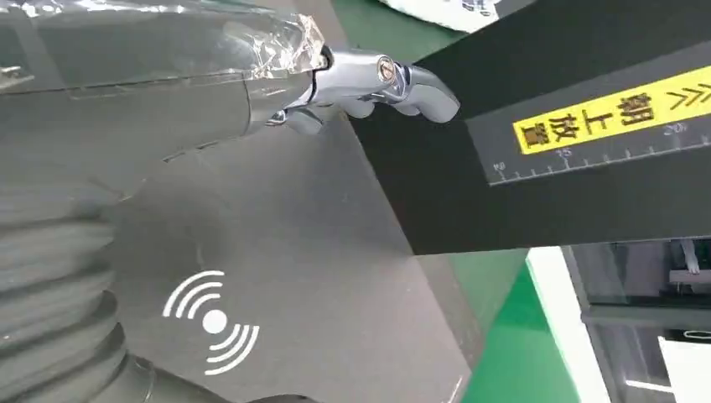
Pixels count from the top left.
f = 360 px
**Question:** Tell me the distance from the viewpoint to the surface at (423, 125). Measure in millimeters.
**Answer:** around 250 millimeters

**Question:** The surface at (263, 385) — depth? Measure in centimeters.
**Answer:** around 20.2 centimeters

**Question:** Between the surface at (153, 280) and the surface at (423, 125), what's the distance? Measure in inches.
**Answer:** around 7.3 inches

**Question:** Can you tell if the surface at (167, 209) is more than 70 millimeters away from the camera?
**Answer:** yes

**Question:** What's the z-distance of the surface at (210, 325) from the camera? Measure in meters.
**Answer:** around 0.186 meters

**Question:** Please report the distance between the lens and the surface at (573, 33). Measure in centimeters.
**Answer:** around 17.4 centimeters

